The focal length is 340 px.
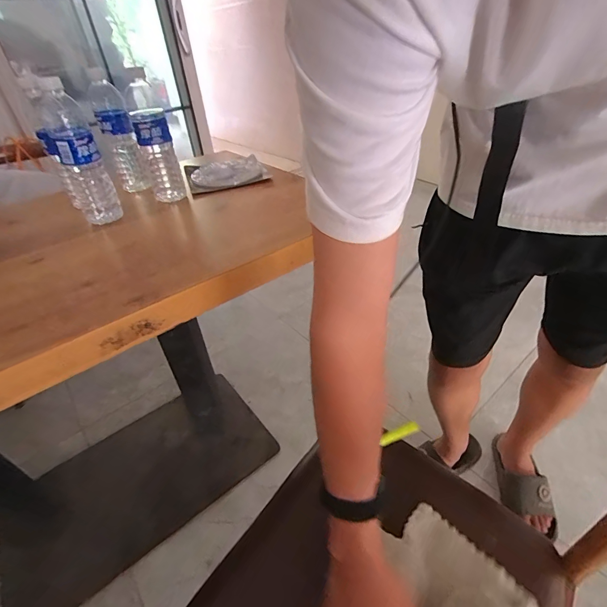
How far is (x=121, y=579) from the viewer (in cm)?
75.8

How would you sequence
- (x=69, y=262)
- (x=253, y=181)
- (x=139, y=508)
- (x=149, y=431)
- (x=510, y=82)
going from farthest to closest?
(x=149, y=431) > (x=139, y=508) > (x=253, y=181) > (x=69, y=262) > (x=510, y=82)

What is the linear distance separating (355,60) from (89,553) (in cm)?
106.1

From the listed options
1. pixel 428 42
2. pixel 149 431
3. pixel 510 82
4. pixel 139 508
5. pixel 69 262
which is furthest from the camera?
pixel 149 431

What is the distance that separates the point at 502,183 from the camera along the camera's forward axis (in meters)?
0.408

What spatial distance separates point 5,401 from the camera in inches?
14.08

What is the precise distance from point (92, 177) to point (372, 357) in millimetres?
533

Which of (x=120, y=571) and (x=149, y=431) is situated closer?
(x=120, y=571)

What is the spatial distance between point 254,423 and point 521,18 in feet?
3.485

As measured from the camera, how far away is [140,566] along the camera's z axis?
778 millimetres

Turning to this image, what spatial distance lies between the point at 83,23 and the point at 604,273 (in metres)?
2.093

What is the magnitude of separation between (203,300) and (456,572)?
0.455 meters

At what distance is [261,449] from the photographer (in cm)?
98.8

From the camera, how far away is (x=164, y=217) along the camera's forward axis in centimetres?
64.1

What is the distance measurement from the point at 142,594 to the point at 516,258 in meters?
0.979

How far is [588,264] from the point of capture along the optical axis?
1.455 feet

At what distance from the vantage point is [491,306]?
520 millimetres

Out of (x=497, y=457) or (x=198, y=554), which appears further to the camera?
(x=497, y=457)

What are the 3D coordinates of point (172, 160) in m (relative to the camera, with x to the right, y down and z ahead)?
(-0.244, -0.267, 0.639)

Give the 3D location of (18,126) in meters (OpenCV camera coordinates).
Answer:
(-1.147, -0.714, 1.379)

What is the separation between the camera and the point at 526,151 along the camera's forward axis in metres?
0.417

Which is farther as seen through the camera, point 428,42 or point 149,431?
point 149,431

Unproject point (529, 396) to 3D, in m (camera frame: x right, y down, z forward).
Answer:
(0.499, 0.206, 0.756)
